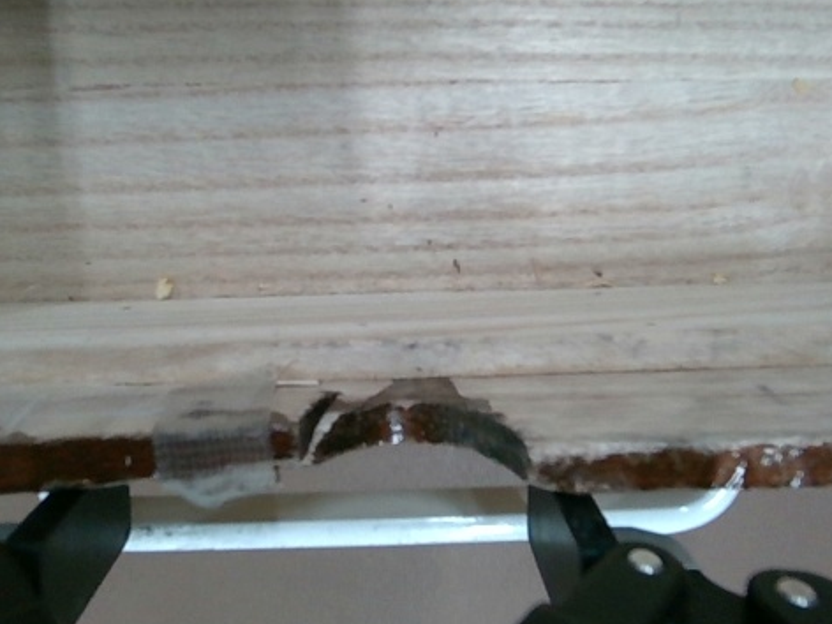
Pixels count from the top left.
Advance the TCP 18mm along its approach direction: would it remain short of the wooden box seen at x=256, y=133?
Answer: yes
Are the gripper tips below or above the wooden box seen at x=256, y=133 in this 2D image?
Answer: below
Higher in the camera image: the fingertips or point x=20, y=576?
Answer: the fingertips
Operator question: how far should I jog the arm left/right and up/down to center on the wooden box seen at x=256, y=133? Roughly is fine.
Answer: left: 23mm, up: 86mm
